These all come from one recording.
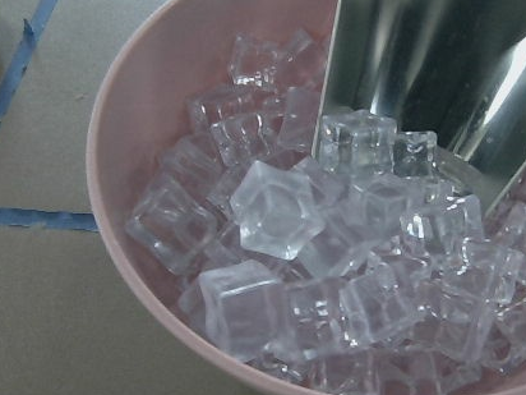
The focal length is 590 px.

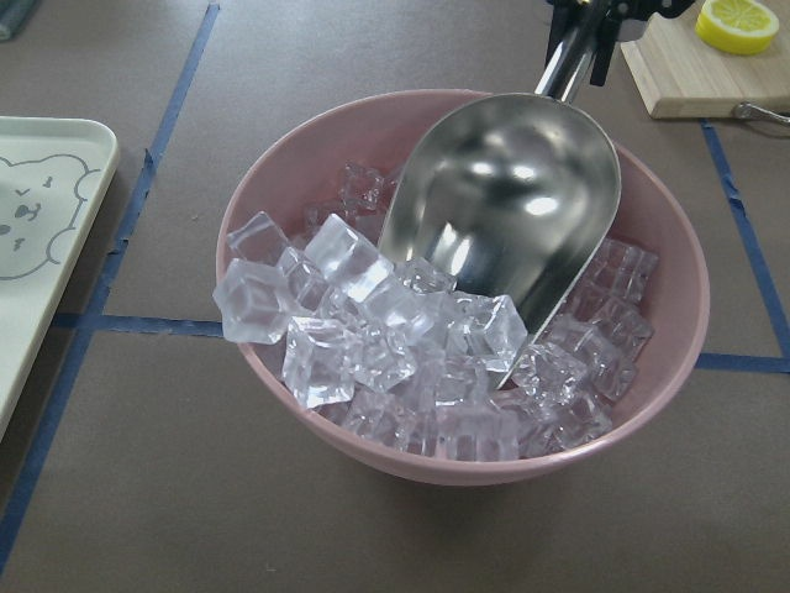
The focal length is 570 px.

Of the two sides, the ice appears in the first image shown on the right.
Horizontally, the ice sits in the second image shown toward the left.
